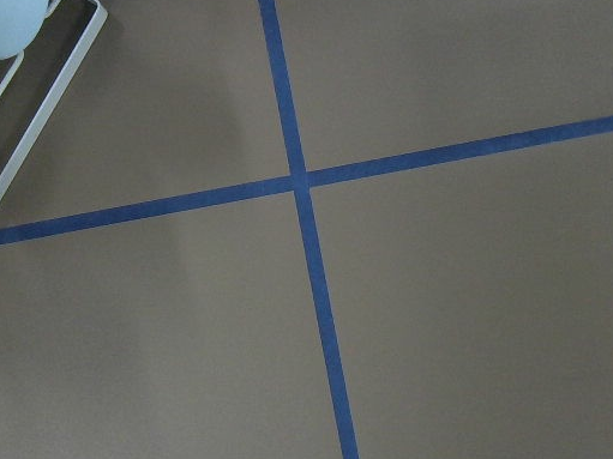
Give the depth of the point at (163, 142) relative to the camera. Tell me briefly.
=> 346 mm.
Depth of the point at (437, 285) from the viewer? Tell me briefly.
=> That's 352 mm.
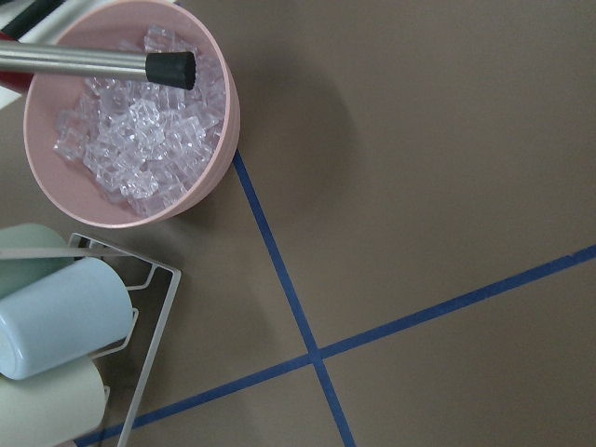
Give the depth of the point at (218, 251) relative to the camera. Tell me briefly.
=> 433 mm.
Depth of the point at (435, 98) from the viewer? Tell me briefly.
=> That's 390 mm.
